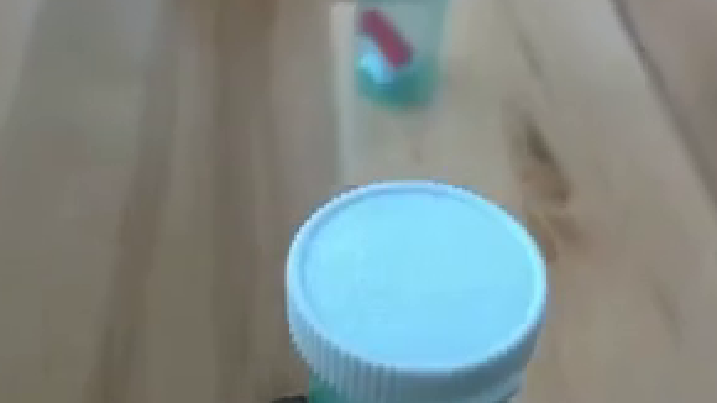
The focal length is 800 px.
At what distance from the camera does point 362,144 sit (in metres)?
0.212

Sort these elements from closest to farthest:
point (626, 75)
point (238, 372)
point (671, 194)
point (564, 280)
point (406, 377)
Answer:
point (406, 377) < point (238, 372) < point (564, 280) < point (671, 194) < point (626, 75)

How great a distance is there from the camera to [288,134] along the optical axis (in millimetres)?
214

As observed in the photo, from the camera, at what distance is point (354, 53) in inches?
9.11

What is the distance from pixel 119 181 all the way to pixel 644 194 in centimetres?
13.1

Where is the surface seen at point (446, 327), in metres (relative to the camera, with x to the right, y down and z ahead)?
(0.008, 0.012, 0.076)

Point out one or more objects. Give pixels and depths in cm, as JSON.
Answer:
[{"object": "teal bottle", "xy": [404, 381], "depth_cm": 7.4}]

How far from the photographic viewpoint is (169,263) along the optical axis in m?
0.183

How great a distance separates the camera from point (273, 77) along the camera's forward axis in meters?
0.229

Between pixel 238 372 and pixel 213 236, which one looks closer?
pixel 238 372

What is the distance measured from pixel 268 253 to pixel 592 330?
7.5 centimetres

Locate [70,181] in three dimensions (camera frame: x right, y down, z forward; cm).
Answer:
(-7.2, -0.5, 19.9)

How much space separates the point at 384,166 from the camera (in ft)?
0.679

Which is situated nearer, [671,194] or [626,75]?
[671,194]

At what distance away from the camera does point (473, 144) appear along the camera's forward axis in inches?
8.43

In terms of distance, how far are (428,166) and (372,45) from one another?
0.120ft

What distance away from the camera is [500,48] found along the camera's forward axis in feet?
0.798
